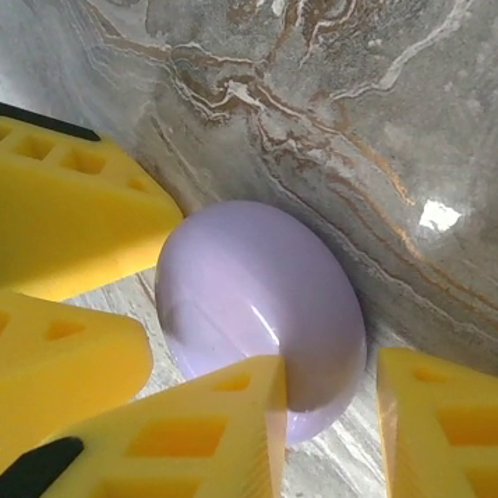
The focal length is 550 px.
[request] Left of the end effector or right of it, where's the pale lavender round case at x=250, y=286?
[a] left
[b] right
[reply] [a] left
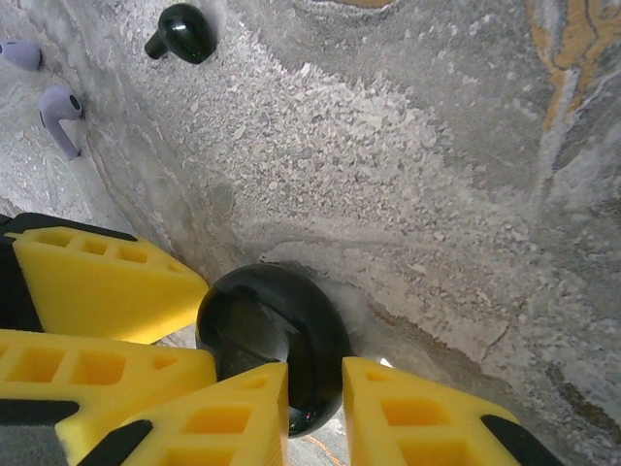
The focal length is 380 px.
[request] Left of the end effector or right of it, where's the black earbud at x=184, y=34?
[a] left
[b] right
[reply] [a] left
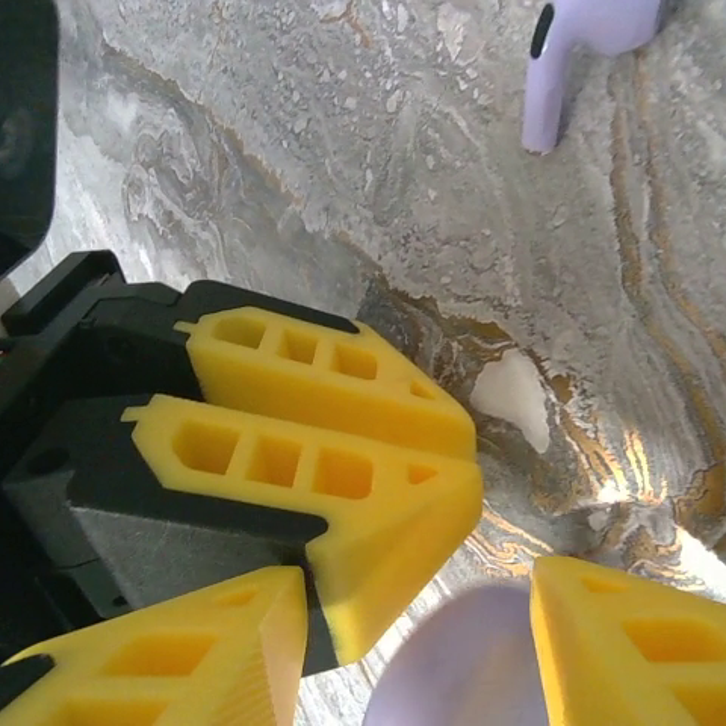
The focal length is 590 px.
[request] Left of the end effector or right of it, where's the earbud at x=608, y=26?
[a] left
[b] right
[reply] [b] right
